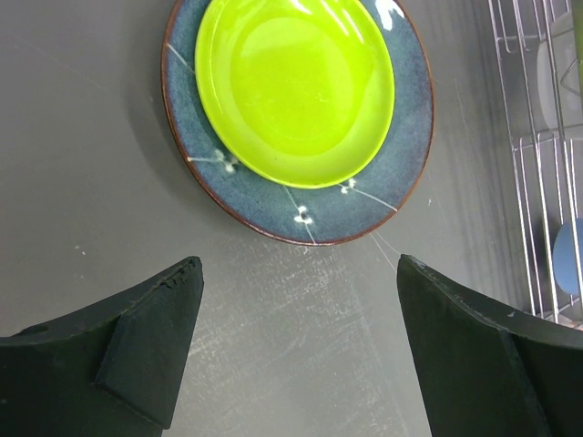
After mirroring the image top-to-bottom, is the light blue cup on the right or left side?
right
If the light blue cup switched sides relative to the gripper, would it end up on the camera's right?
no
